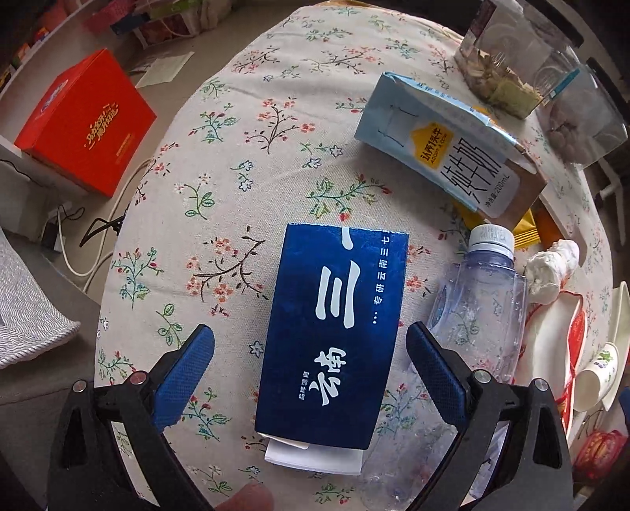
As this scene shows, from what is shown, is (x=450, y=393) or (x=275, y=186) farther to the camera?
(x=275, y=186)

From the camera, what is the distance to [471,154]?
109mm

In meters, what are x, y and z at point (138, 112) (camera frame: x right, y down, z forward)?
(-0.421, -0.364, 0.399)

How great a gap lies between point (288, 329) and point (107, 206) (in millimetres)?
607

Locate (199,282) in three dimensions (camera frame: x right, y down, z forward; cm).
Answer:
(-6.9, 1.3, 13.9)

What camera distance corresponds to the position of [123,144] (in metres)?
0.404

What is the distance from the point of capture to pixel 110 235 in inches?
16.31

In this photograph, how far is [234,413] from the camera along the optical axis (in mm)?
126

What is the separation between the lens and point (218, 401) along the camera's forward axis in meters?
0.127

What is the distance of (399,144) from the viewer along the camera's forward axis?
0.125m

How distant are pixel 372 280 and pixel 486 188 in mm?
95

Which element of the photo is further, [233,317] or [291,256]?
[233,317]

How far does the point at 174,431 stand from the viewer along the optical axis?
12.1 cm

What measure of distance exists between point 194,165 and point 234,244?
71mm

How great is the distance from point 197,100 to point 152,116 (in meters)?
0.483

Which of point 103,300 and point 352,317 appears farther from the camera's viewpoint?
point 103,300

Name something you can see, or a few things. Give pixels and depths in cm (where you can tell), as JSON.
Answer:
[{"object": "milk carton", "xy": [444, 149], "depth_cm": 11.5}, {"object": "red box", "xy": [86, 118]}, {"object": "clear plastic bottle", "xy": [472, 314]}, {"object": "dark blue carton", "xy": [334, 334], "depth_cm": 9.7}]

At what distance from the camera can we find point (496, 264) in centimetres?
9.8
